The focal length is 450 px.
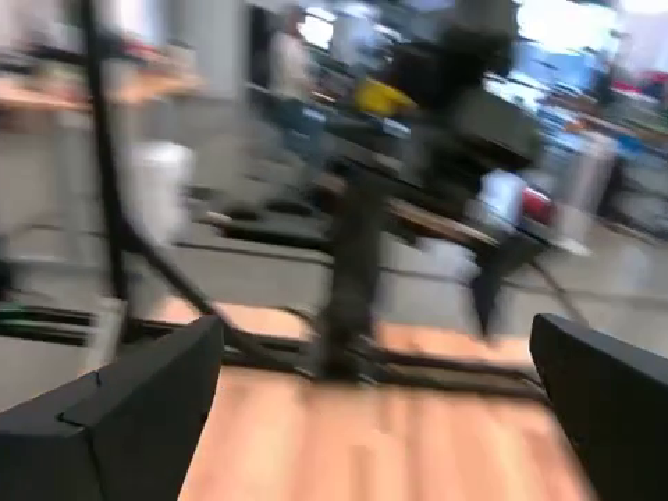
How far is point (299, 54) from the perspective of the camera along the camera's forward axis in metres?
3.818

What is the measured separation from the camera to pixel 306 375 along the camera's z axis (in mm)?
747

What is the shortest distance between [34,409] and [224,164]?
147.25 inches

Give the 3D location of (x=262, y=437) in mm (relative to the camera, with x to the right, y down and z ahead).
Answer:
(-101, 264, 632)

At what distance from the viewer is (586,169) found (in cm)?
335.4

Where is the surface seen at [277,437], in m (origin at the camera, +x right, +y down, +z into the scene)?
(-0.080, 0.265, 0.634)

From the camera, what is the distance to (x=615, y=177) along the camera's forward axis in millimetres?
4177

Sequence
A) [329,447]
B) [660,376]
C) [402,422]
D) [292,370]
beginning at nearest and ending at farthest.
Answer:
[660,376]
[329,447]
[402,422]
[292,370]

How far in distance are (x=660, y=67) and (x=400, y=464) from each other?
4.846 meters

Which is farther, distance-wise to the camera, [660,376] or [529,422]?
[529,422]

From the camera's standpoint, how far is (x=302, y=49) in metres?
3.813

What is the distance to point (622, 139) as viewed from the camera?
13.967 ft

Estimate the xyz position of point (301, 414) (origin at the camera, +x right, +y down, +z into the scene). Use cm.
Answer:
(-4.9, 24.8, 67.9)

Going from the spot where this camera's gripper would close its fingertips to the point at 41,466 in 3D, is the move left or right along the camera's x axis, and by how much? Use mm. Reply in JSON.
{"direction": "left", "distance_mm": 45}

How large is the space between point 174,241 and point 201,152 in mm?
1230

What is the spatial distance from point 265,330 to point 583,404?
79.4 cm

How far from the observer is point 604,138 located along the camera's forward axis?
326.4 cm

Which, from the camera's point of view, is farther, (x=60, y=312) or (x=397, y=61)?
(x=60, y=312)

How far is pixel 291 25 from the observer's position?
380.7cm

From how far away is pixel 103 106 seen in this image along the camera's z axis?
0.596 metres

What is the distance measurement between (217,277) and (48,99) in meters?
1.210

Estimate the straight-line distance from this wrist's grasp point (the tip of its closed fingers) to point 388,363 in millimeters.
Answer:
708

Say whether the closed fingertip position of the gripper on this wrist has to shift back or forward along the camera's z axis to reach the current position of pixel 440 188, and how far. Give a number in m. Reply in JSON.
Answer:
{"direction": "forward", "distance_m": 0.211}

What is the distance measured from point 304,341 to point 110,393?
0.760 metres

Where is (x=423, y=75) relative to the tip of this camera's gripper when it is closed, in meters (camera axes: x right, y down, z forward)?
(0.056, -0.152, 0.230)

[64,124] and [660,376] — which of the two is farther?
[64,124]

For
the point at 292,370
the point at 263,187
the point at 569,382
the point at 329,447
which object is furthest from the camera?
the point at 263,187
